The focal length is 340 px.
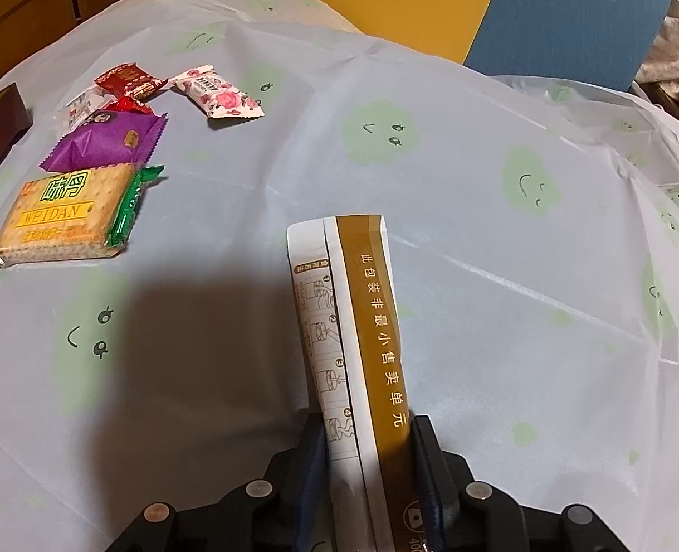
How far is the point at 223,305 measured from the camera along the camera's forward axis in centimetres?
13.1

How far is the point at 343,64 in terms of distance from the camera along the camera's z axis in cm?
23.0

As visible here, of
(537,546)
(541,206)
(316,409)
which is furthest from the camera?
(541,206)

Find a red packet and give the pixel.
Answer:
(126, 80)

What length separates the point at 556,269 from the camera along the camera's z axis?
16.0 centimetres

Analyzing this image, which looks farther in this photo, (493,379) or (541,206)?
(541,206)

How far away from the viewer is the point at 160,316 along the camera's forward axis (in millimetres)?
126

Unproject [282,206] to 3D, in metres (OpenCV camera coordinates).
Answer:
(-0.027, -0.033, 0.158)

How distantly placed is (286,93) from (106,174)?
12.3cm

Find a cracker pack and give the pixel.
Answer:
(62, 216)

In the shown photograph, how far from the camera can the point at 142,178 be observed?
14.6cm

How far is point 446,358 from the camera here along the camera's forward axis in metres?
0.13

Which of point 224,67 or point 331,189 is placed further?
point 224,67

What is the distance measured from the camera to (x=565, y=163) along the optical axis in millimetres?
211

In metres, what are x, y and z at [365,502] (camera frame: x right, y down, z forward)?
(0.007, 0.071, 0.091)

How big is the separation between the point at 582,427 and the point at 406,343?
9.6 centimetres

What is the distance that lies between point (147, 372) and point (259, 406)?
0.05 meters

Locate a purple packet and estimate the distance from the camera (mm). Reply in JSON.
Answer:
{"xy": [107, 139], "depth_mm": 142}

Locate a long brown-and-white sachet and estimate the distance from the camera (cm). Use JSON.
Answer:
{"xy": [357, 367], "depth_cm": 11.2}

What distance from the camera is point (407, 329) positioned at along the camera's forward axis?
13.4 cm

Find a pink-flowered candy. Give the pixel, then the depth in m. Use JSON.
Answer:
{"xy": [217, 94], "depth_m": 0.182}

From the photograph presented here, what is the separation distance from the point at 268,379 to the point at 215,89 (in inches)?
7.00
